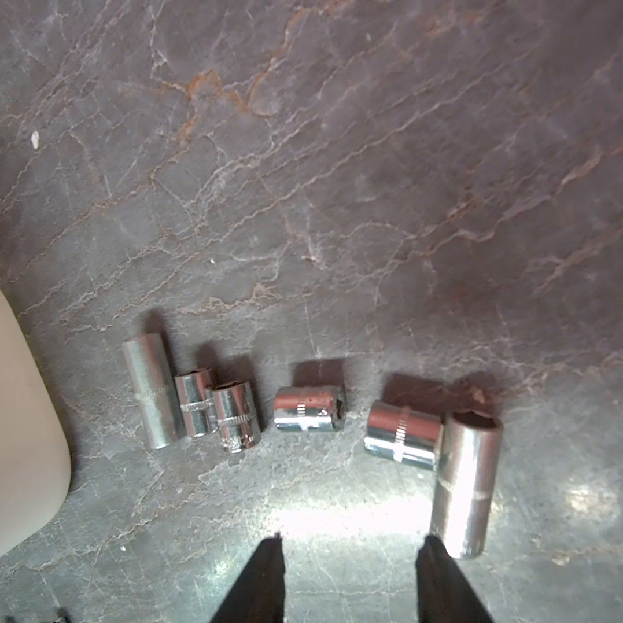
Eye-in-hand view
[INFO] the chrome cylindrical socket at (465, 468) fingertip range: 2.2 inches
